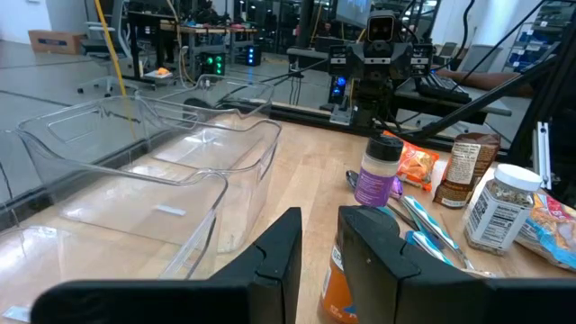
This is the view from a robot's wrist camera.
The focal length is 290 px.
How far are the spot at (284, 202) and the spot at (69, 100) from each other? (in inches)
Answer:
About 150.4 in.
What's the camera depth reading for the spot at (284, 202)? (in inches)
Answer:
About 16.4 in.
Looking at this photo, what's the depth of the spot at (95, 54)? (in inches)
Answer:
About 136.7 in.
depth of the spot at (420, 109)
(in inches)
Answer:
About 38.4 in.
